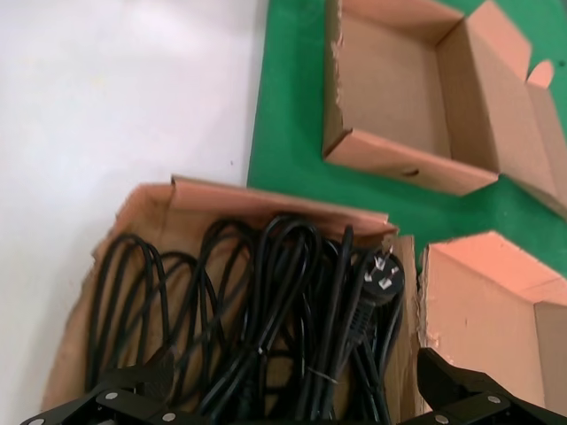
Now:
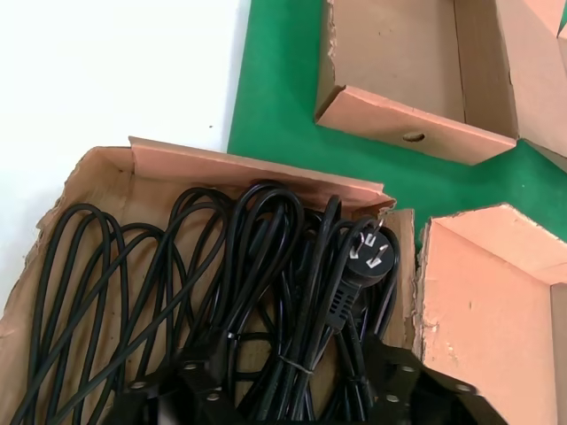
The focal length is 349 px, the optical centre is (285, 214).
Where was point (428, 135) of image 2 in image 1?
[422, 171]
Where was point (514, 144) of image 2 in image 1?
[496, 178]
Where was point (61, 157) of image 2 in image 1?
[101, 192]
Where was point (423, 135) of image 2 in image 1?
[417, 171]
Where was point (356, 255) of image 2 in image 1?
[370, 278]
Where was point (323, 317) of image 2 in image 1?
[344, 333]
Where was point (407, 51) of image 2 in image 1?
[399, 96]
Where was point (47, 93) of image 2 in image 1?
[88, 134]
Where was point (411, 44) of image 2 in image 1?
[403, 89]
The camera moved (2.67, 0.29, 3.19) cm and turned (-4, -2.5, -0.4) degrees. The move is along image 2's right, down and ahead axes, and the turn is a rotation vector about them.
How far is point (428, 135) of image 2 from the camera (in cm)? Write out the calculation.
In image 1: (422, 171)
Lens distortion: small
Corrected for the turn = (422, 171) rotated by (4, 2.5, 0.4) degrees = (442, 146)
Parallax in x = 442 - 428 = 14 px
Pixels from centre = 442 - 285 = 157 px
Depth = (focal length * move right - pixels from centre * move ahead) / parallax = (349 * 2.67 - 157 * 3.19) / 14 = (931.83 - 500.83) / 14 = 431 / 14 = 30.8 cm
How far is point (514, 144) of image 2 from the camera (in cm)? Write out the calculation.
In image 1: (496, 178)
Lens distortion: small
Corrected for the turn = (496, 178) rotated by (4, 2.5, 0.4) degrees = (520, 153)
Parallax in y = 153 - 144 = 9 px, too small to triangulate
Depth ~ 30.2 cm
